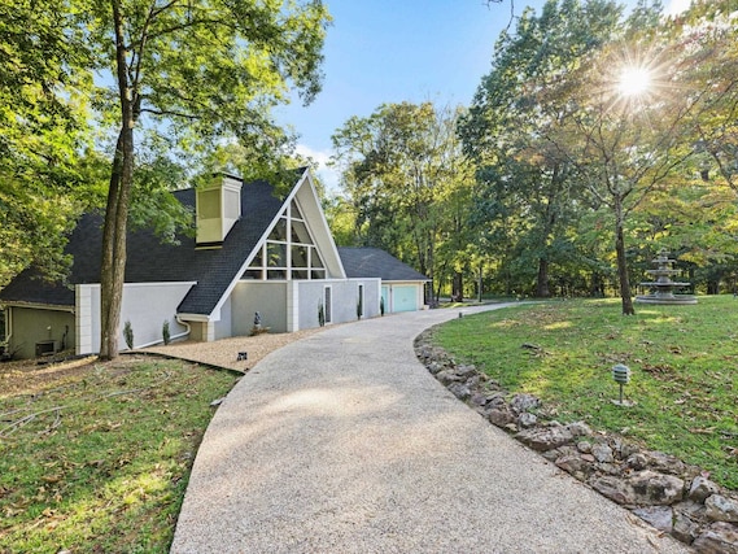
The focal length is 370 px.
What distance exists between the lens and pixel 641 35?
16.9 feet

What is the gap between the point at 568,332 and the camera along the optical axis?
926cm

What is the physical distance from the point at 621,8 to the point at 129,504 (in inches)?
1024

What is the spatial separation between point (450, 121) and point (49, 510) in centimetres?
2899

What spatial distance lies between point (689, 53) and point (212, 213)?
15072 mm

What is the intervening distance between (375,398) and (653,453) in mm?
3318

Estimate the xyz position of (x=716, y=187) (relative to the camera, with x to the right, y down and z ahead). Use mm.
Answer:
(12915, -3334, 13938)

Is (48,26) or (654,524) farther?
(48,26)

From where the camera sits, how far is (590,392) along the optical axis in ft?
17.1

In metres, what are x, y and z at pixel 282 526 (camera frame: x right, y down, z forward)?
(-0.67, 1.92, 2.82)

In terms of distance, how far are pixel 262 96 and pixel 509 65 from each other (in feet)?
57.2

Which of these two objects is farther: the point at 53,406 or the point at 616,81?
the point at 616,81

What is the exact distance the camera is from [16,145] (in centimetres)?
809

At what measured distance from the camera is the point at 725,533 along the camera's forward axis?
266 centimetres

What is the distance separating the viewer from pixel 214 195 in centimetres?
1405

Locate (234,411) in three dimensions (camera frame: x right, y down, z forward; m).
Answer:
(-1.92, 1.92, 5.16)

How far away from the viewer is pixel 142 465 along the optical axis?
3.85 m

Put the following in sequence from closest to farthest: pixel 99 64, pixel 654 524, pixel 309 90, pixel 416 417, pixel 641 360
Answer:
pixel 654 524 < pixel 416 417 < pixel 641 360 < pixel 99 64 < pixel 309 90

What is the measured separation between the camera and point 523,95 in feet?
46.3

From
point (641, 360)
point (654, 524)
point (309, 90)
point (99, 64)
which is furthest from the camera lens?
point (309, 90)

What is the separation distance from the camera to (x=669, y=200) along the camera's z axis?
14.1 meters

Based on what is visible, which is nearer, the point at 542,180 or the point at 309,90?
the point at 309,90

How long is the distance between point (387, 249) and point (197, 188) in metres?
19.9
